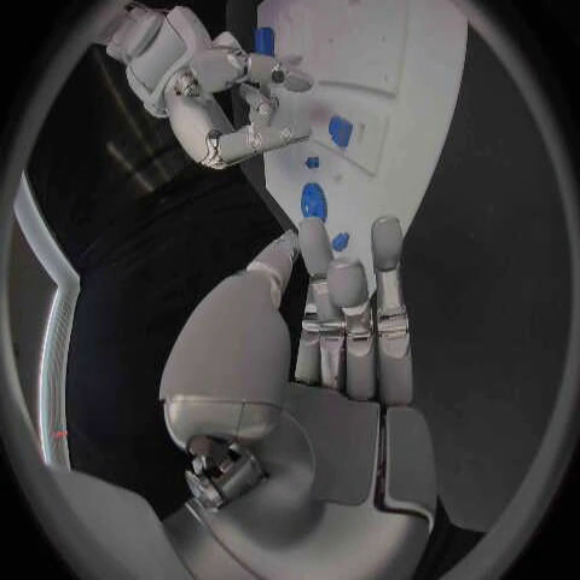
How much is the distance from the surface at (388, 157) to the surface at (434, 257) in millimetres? 87
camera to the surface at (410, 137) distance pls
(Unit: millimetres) 94
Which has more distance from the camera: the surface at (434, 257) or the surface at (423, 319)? surface at (423, 319)
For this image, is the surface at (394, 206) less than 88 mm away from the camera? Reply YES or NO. NO
